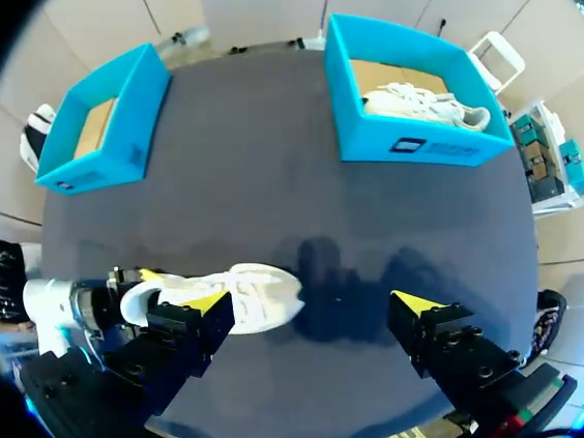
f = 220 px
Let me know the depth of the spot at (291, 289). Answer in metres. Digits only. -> 0.287
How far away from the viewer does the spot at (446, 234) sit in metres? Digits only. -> 0.360
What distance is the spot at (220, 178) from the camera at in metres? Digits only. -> 0.379
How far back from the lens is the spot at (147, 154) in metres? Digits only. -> 0.389
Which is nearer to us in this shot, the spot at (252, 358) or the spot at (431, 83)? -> spot at (252, 358)
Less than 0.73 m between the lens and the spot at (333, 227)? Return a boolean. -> true
